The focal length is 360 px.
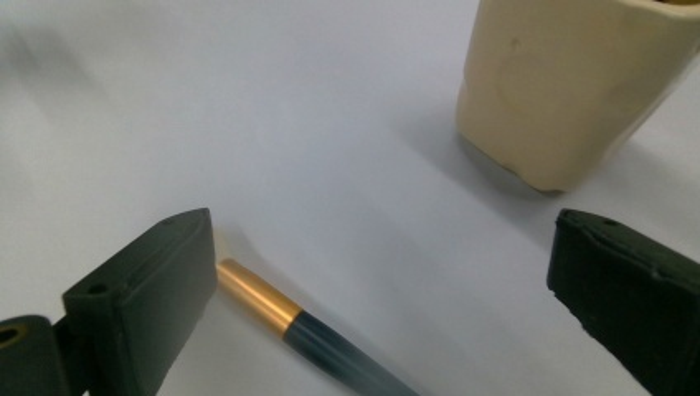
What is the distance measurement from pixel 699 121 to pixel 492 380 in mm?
204

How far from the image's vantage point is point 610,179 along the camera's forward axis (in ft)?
0.657

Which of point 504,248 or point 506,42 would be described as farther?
point 504,248

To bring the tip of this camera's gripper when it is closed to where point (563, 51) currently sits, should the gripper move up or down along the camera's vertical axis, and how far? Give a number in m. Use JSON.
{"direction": "up", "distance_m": 0.062}

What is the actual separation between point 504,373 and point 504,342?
13mm

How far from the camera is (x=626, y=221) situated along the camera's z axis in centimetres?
18.6

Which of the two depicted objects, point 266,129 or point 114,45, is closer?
point 266,129

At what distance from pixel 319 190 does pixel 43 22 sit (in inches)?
13.41

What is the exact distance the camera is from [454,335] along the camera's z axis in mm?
165

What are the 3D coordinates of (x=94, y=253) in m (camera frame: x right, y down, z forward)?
(-0.146, 0.032, 0.204)

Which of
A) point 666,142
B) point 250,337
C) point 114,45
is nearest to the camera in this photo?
point 250,337

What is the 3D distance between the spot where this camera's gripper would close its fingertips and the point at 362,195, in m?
0.097

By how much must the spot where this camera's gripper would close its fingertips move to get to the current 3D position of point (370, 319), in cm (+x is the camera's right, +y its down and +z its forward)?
(0.1, 5.2, 6.0)

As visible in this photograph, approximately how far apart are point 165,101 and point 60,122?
0.260 ft

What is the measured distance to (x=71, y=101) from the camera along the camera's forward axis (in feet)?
0.905

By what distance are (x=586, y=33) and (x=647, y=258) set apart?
9.4 cm

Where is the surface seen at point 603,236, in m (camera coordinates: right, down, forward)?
(0.052, 0.008, 0.073)

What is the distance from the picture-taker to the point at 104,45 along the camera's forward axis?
311 millimetres

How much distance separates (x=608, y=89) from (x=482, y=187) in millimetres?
83

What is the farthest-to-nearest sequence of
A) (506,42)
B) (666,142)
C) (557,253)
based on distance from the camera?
(666,142) → (506,42) → (557,253)

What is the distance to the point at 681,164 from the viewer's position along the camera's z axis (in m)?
0.201

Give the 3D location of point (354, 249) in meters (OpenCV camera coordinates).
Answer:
(0.003, 0.028, 0.192)

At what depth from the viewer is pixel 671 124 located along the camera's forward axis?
0.216 m

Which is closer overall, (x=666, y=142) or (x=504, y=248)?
(x=504, y=248)

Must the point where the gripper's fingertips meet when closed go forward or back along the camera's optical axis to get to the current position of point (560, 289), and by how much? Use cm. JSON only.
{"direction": "back", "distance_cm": 2.7}

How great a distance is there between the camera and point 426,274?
18.1 cm

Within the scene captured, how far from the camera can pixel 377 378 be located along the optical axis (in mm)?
149
